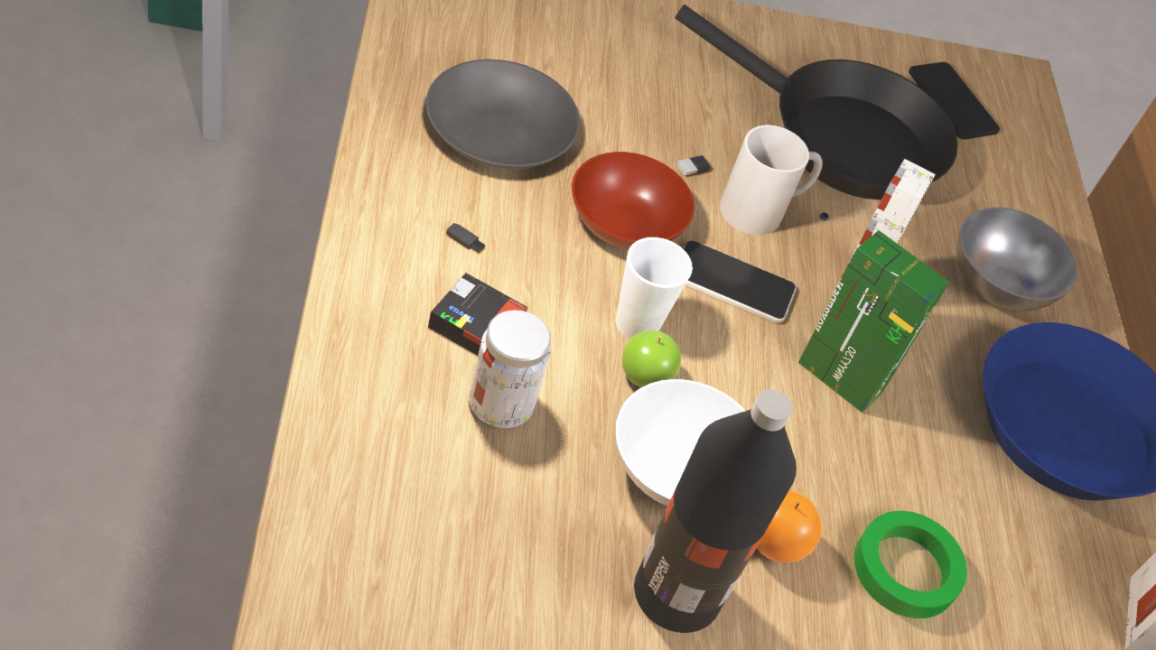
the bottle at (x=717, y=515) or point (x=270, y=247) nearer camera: bottle at (x=717, y=515)
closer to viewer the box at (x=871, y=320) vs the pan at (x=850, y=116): box
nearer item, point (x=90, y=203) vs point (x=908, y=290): point (x=908, y=290)
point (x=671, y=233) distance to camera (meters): 1.66
